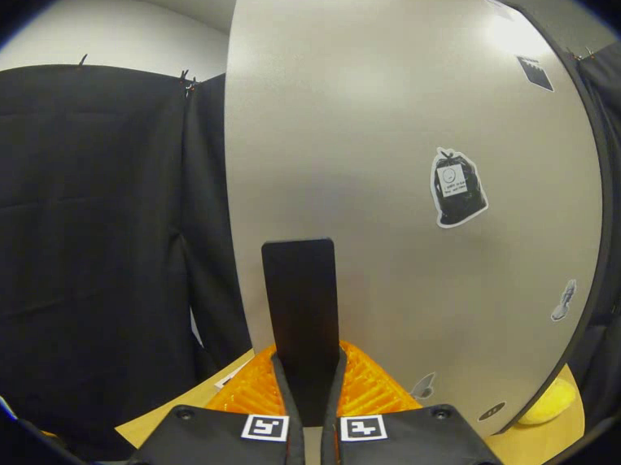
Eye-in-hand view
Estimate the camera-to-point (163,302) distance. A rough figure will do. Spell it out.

Seven hundred twelve millimetres

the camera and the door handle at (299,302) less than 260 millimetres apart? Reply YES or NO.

YES

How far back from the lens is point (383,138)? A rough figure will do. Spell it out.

One hundred thirty-nine millimetres

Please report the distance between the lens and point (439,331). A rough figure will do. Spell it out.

One hundred forty-seven millimetres

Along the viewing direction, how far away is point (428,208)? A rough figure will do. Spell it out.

One hundred forty-one millimetres

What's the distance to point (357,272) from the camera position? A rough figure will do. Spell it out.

One hundred fifty millimetres

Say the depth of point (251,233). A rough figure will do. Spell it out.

One hundred fifty-five millimetres

